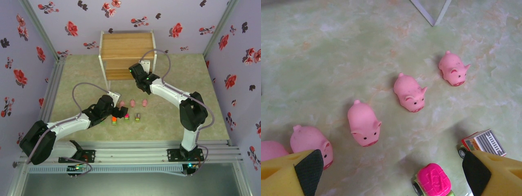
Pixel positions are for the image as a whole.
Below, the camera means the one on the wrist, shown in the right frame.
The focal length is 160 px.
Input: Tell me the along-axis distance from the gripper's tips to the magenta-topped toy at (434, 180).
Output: 2.2 cm along the approach axis.
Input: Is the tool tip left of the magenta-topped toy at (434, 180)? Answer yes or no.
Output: yes
